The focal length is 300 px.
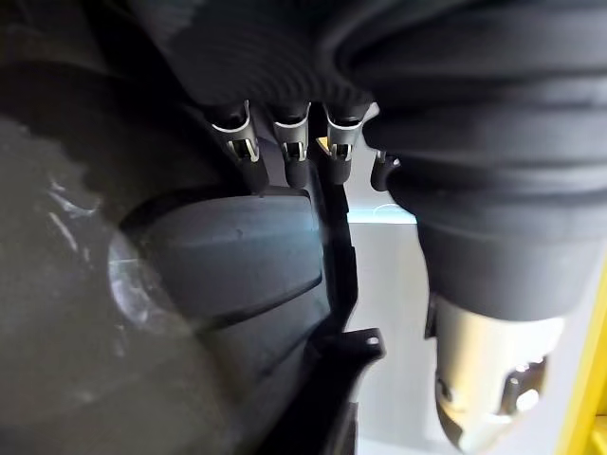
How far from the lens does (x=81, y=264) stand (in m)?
0.10

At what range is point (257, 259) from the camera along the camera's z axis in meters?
0.16

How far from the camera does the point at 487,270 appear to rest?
61 millimetres

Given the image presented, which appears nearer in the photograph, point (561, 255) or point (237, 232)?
point (561, 255)

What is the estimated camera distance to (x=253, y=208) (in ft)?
0.52

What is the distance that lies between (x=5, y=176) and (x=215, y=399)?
0.12m

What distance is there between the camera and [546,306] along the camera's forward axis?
0.200 feet

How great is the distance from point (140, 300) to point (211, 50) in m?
0.09

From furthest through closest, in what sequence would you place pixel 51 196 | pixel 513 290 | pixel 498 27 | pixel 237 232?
1. pixel 237 232
2. pixel 51 196
3. pixel 513 290
4. pixel 498 27

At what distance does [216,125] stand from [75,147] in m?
0.05

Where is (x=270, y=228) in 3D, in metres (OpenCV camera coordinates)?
(-0.023, -0.009, 0.170)

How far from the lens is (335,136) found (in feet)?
0.47

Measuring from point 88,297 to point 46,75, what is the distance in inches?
2.92

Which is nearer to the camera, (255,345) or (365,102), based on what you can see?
(365,102)

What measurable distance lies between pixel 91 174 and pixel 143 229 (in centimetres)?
2.5

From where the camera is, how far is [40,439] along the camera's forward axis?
8.7cm

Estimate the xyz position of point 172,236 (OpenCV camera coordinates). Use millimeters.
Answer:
(-57, -4, 123)

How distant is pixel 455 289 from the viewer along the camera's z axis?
68mm

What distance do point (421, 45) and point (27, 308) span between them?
0.12 m

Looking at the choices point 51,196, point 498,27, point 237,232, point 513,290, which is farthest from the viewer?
point 237,232

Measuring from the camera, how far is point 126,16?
10.9 cm

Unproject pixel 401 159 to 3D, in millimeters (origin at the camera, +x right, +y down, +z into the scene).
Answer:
(20, -19, 65)

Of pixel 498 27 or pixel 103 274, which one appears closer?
pixel 498 27
